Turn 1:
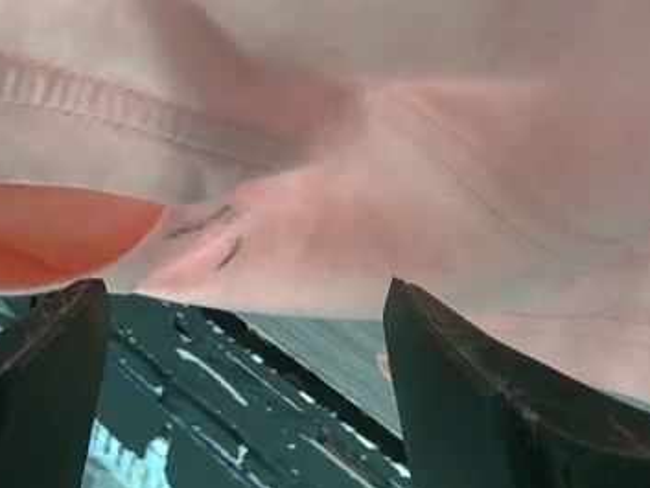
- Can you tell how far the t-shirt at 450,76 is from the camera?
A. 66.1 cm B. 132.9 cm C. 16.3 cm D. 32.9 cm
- C
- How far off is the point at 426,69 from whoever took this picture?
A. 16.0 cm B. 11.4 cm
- A
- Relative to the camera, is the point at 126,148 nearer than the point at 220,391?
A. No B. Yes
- B
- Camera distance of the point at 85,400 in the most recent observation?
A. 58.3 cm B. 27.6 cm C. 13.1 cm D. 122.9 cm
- C
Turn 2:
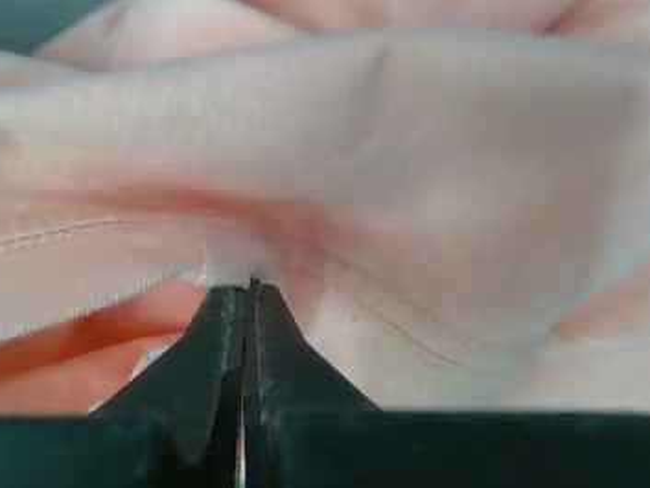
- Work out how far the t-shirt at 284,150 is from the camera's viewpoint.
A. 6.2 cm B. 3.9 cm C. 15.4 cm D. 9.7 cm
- C
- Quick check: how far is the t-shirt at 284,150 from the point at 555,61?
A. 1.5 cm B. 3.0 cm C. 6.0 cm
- C
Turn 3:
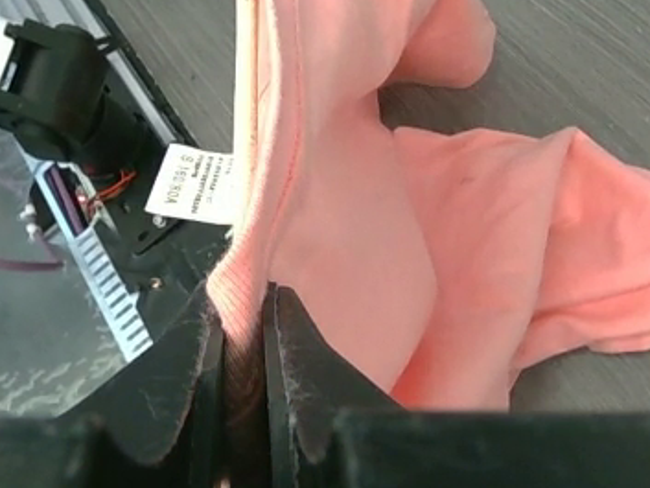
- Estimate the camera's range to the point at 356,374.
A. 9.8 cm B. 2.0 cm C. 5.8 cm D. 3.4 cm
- A
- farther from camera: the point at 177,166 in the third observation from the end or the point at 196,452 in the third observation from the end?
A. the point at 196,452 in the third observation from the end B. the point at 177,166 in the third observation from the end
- A
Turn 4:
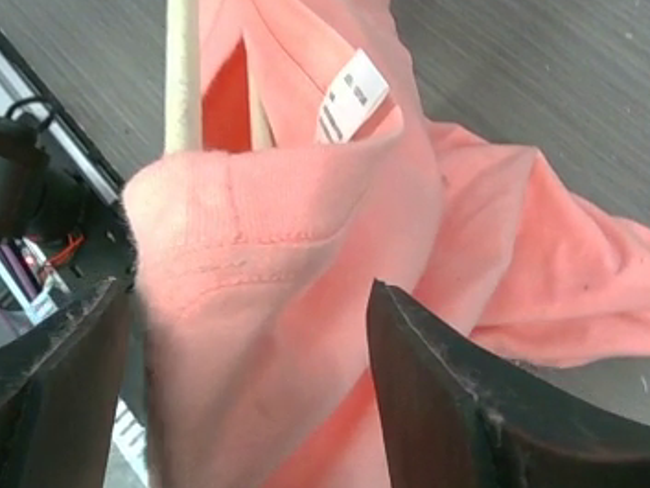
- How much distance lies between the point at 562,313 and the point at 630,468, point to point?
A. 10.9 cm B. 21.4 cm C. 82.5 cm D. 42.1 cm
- D
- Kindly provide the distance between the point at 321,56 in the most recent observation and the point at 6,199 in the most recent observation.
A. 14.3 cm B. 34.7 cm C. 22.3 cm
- B
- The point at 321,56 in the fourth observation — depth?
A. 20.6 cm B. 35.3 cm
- A
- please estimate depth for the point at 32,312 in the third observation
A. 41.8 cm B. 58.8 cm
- B
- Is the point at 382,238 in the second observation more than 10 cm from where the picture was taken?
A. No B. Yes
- B
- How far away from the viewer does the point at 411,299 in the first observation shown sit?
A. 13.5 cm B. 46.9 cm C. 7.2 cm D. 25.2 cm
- A
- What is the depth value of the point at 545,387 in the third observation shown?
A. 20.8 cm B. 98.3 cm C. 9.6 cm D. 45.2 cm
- D
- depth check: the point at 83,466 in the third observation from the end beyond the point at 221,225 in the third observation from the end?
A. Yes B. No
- B
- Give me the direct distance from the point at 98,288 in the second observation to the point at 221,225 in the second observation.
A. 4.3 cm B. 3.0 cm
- B
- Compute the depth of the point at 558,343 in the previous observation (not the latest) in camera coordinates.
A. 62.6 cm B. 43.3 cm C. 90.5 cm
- B
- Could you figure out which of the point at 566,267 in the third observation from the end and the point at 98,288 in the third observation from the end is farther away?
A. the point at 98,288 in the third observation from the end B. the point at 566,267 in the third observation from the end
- B
